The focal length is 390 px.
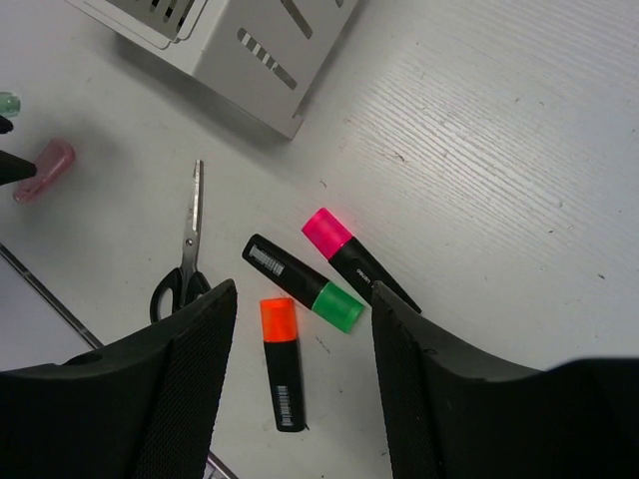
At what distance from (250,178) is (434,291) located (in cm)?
17.3

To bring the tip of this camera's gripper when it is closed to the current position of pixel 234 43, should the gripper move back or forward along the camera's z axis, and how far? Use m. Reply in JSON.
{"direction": "forward", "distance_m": 0.054}

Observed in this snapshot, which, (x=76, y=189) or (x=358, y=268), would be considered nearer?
(x=358, y=268)

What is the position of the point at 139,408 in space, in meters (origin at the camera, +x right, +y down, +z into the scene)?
(-0.032, 0.029, 0.069)

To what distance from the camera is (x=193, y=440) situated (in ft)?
0.326

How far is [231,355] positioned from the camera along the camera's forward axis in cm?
33.4

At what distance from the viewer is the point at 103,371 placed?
0.064m

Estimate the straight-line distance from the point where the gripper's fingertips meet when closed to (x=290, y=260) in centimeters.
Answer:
15.5

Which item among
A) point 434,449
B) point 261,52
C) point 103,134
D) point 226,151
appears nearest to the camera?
point 434,449

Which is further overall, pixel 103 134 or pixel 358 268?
pixel 103 134

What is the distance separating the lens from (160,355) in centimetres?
7.9

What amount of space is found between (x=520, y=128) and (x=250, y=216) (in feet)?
0.694

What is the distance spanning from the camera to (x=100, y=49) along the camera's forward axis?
0.374m

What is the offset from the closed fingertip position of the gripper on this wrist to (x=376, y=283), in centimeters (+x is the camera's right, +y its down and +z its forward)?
(3.1, 0.0, 2.2)

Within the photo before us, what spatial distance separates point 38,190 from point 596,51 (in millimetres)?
494

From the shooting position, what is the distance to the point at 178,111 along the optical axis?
34.7 cm

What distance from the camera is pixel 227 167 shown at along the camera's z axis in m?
0.333

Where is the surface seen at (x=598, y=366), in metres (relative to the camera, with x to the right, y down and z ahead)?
(0.026, 0.011, 0.036)

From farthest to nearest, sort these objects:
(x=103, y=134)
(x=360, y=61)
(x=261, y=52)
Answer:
(x=103, y=134) > (x=360, y=61) > (x=261, y=52)

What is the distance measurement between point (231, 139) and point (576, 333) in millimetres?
295

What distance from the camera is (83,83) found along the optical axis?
15.01 inches

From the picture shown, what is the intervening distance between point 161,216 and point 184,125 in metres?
0.084

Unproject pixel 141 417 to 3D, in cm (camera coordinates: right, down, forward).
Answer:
(-3.2, 3.1, 6.9)

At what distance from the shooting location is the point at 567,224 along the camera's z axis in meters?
0.254

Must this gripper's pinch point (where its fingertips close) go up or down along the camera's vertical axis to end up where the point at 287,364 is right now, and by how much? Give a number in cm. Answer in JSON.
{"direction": "down", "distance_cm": 7.7}

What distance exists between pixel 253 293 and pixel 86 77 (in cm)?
27.4

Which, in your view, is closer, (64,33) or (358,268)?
(358,268)
